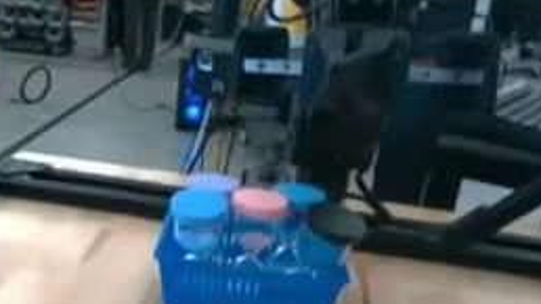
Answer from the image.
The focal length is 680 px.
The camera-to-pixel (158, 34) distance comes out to 523 centimetres.
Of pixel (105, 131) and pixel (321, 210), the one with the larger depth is pixel (105, 131).
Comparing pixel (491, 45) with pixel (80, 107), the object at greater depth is pixel (80, 107).
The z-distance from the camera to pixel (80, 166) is 85 centimetres.
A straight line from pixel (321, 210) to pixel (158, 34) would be 487 centimetres long.
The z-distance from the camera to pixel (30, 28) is 510 centimetres.
